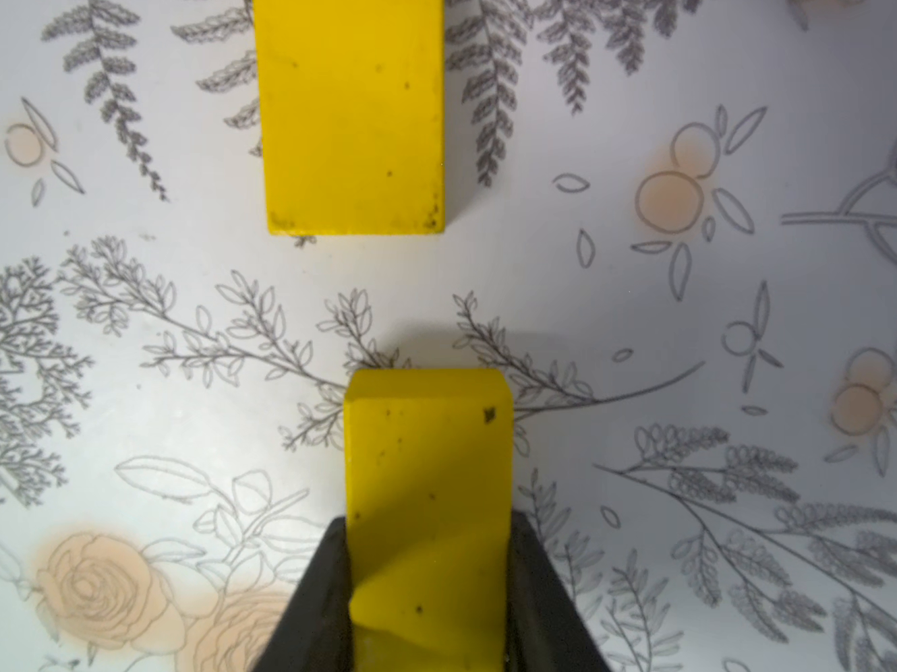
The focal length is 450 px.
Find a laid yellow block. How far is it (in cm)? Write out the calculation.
Location: (349, 51)
Edges: (257, 56), (445, 55)
Apparent size = √((445 - 257)² + (56 - 55)²) = 188 px
True size ≈ 3.0 cm
Distance from the camera = focal length × true size / apparent size = 450 × 3.0 / 188 = 7.2 cm
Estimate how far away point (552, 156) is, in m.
0.090
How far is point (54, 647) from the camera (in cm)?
10.6
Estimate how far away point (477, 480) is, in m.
0.081
